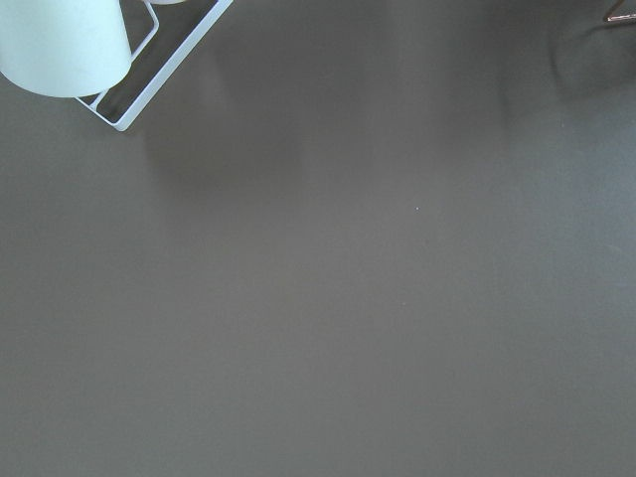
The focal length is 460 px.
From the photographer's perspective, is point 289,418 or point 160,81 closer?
point 289,418

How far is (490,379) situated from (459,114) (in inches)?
7.91

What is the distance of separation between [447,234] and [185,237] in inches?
7.85

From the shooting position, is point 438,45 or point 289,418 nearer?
point 289,418

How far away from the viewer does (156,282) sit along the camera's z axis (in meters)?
0.349

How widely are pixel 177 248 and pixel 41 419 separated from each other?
160 millimetres

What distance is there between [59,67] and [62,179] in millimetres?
131

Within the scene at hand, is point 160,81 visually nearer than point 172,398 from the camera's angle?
No

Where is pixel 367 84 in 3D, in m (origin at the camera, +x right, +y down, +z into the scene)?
(0.038, -0.123, 0.363)

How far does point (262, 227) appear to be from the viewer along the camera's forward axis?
1.156 feet

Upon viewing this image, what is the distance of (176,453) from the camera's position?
337mm

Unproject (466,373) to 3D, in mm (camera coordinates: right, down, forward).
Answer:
(109, 97, 339)

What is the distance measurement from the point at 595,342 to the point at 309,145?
0.851 feet

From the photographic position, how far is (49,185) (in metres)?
0.358

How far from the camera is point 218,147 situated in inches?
14.15

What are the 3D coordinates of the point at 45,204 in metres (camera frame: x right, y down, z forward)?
(-0.211, -0.029, 0.357)

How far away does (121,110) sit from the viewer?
0.362 metres

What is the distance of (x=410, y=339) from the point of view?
0.342 meters

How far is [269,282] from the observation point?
0.348m

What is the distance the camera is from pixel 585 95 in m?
0.359

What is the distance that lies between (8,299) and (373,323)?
0.277 metres
